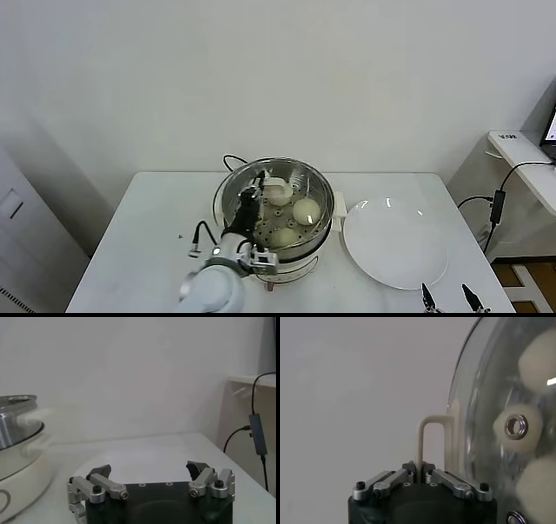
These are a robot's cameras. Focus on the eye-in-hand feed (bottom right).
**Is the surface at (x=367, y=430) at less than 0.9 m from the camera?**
Yes.

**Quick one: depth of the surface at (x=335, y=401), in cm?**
It's roughly 50.9 cm from the lens.

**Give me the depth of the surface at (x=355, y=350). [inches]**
The surface at (x=355, y=350) sits about 21.0 in away.

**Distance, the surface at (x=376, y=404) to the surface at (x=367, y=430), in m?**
Straight line: 0.076 m.

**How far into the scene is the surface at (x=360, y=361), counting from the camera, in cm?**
The depth is 53.1 cm.

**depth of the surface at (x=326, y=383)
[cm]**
I'd say 51.4 cm.

